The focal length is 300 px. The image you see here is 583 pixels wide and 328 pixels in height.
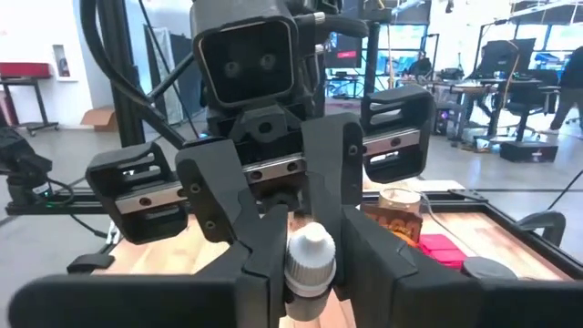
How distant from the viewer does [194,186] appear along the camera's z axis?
0.144m

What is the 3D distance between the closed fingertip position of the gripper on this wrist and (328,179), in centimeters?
2.5

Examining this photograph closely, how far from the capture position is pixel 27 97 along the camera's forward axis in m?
4.681

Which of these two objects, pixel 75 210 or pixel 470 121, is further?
pixel 470 121

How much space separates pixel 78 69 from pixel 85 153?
1.875m

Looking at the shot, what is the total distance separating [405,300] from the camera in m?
0.057

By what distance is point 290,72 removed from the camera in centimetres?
14.9

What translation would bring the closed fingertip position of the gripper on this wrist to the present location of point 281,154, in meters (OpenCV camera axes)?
(-0.015, -0.025, 0.054)

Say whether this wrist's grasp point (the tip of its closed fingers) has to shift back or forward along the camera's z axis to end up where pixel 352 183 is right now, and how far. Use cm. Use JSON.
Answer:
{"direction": "forward", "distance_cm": 3.7}

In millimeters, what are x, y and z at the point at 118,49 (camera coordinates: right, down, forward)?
(-294, -201, 507)

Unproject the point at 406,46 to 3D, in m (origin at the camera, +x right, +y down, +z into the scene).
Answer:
(1.882, -1.921, 4.713)

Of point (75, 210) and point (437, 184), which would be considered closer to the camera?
point (75, 210)

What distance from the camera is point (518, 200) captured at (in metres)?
2.621

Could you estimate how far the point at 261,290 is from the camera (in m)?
0.055

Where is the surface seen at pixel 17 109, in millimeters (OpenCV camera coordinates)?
(-4361, -902, 4711)

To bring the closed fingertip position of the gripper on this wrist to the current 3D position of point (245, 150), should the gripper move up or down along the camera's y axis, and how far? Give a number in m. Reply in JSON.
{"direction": "up", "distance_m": 0.027}

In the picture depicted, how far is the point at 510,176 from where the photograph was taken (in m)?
3.204

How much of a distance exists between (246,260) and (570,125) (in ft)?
20.496

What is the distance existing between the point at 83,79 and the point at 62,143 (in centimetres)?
122.4

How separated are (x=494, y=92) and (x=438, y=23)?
55.73 inches

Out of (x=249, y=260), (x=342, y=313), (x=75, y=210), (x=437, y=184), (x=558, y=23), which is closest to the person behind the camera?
(x=249, y=260)

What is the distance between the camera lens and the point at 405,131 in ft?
0.542

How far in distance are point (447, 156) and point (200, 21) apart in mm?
4316

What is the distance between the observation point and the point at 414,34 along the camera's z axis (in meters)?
4.649

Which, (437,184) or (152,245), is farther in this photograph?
(437,184)

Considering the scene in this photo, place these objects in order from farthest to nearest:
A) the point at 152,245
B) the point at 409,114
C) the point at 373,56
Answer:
the point at 373,56 → the point at 152,245 → the point at 409,114

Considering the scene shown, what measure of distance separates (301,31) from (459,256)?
1.074 ft
